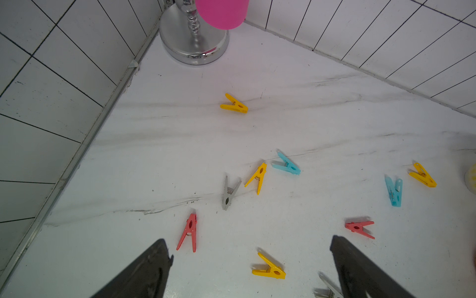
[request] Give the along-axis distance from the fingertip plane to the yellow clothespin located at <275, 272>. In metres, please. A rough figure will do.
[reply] Around 0.10 metres to go.
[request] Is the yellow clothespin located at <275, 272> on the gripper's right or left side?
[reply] From what I can see, right.
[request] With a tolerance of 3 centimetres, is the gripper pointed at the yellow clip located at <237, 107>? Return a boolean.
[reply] True
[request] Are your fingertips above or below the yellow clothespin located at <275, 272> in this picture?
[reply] The fingertips appear above the yellow clothespin located at <275, 272> in the picture.
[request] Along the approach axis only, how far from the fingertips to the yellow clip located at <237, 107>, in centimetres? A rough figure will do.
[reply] 28 centimetres along the approach axis.
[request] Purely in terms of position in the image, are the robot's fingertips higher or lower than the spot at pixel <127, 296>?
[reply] The robot's fingertips are higher in the image.
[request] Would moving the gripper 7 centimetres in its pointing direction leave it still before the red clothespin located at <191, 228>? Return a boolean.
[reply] True
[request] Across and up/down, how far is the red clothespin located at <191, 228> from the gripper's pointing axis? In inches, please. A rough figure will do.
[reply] Shift 4 inches left and 6 inches down.
